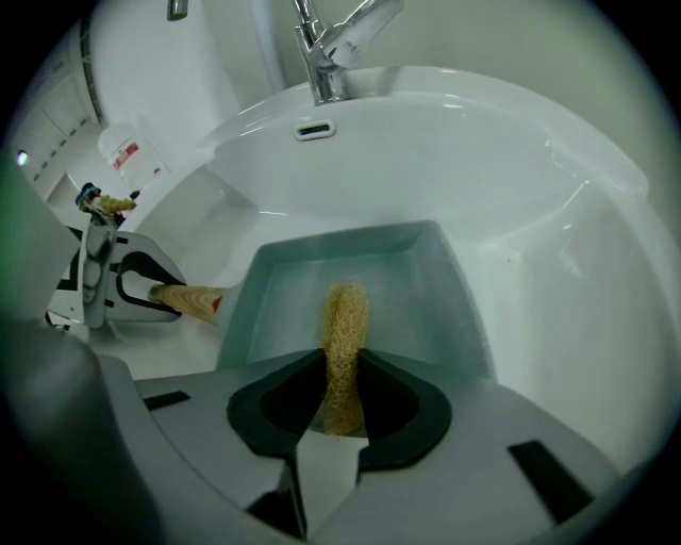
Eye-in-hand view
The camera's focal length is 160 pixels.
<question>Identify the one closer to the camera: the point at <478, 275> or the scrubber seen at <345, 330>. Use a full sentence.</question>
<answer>When the point at <478, 275> and the scrubber seen at <345, 330> are compared by distance to the camera, the closer is the scrubber seen at <345, 330>.</answer>
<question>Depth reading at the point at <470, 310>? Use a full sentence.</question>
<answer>The distance from the camera to the point at <470, 310> is 87 mm.</answer>
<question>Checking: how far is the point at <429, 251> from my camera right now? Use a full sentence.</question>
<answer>The scene depth at the point at <429, 251> is 131 mm.</answer>
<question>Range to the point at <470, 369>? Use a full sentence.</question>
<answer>The camera sees the point at <470, 369> at a depth of 72 mm.</answer>
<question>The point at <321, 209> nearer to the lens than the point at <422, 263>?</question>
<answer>No</answer>
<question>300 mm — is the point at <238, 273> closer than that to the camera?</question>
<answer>Yes</answer>
